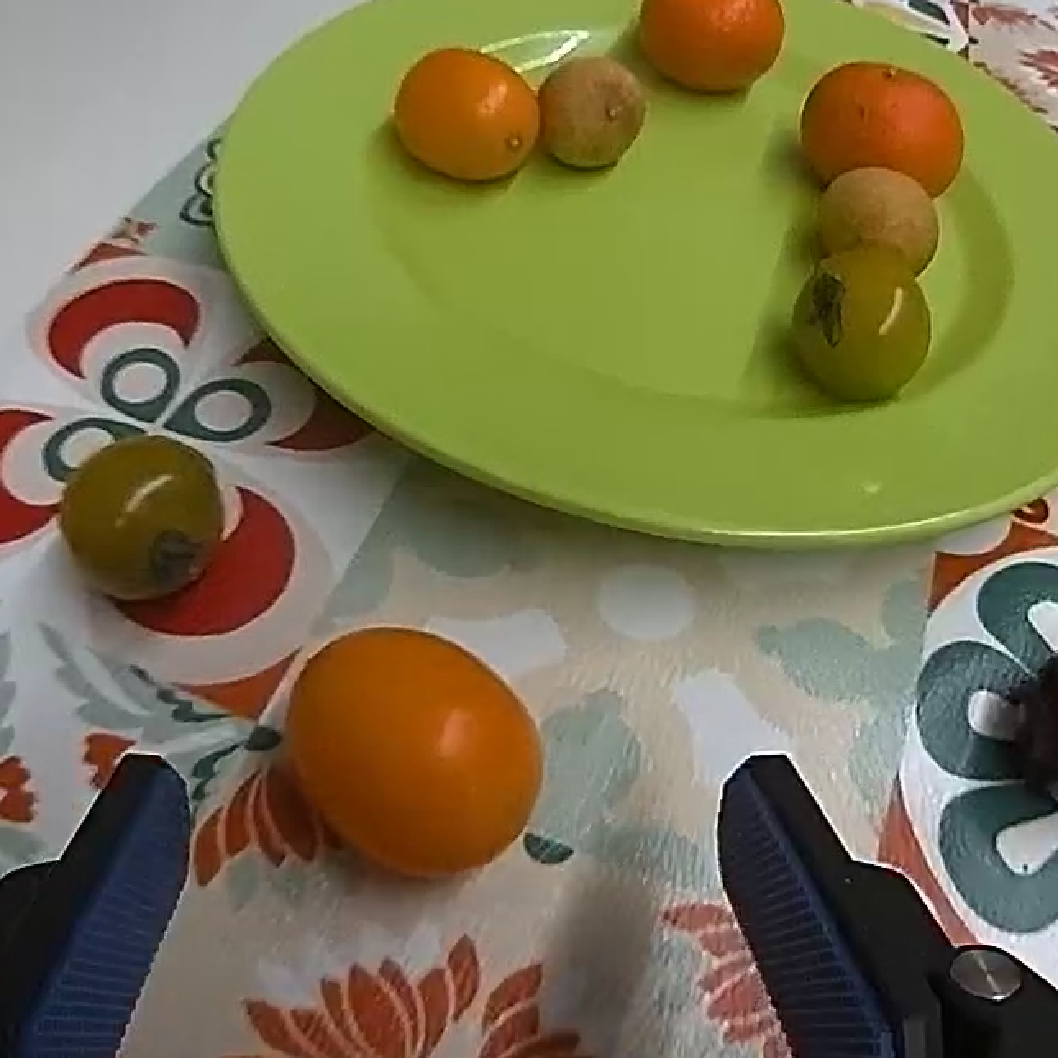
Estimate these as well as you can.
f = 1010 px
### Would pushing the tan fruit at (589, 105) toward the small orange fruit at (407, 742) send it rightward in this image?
no

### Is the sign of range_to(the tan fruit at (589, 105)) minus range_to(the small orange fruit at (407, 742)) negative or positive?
positive

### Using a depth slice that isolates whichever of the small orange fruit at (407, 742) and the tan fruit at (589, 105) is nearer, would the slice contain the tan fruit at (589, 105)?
no

